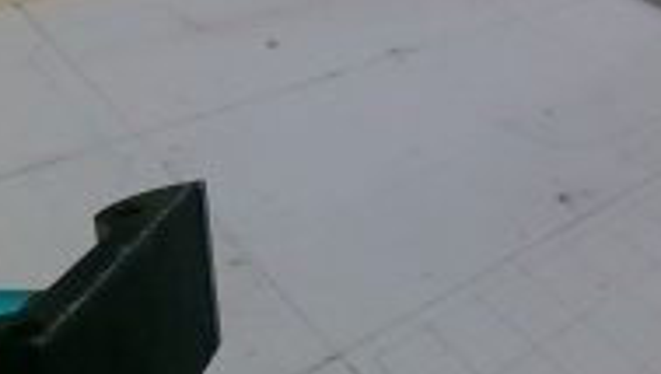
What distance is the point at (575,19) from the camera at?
Estimated at 0.381 metres.
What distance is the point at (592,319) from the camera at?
Estimated at 0.216 metres.
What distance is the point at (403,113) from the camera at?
Estimated at 0.305 metres.
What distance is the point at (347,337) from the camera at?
Estimated at 0.212 metres.
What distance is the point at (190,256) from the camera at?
Estimated at 0.099 metres.
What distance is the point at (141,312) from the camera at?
Estimated at 0.085 metres.
